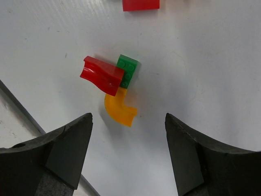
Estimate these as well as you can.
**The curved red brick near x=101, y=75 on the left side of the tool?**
Yes.

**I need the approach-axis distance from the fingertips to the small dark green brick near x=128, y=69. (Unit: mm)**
Approx. 20 millimetres.

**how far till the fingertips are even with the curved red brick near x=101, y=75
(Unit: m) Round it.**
Approx. 0.01 metres.

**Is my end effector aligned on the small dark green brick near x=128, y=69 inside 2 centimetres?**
No.

